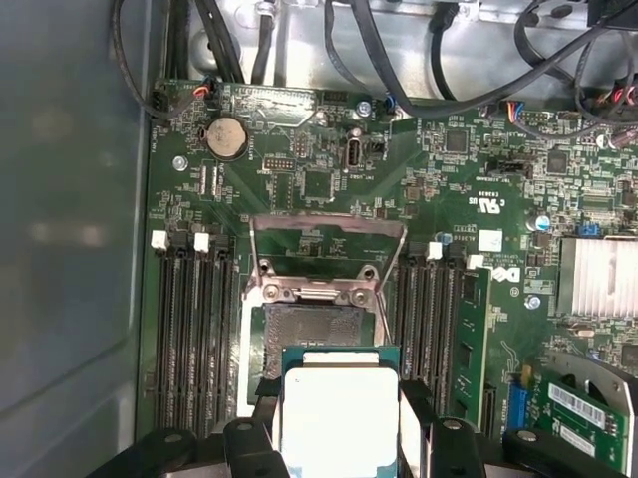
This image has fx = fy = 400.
- dist the board located at (x=439, y=169) to point (x=445, y=460)?
(a) 0.104 m
(b) 0.248 m
(c) 0.161 m
(d) 0.384 m
- (c) 0.161 m
- How much further from the camera does the board located at (x=439, y=169) appear to be than point (x=585, y=384)?
(a) 0.028 m
(b) 0.044 m
- (b) 0.044 m
- which is nearer, point (x=380, y=364) or point (x=365, y=284)
(a) point (x=365, y=284)
(b) point (x=380, y=364)
- (b) point (x=380, y=364)
- In this photo, does point (x=445, y=460) lie less than 0.04 m from the point the shot was taken from?
(a) Yes
(b) No
- (b) No
- Check whether point (x=1, y=304) lies at a greater depth than point (x=548, y=31).
(a) No
(b) Yes
- (a) No
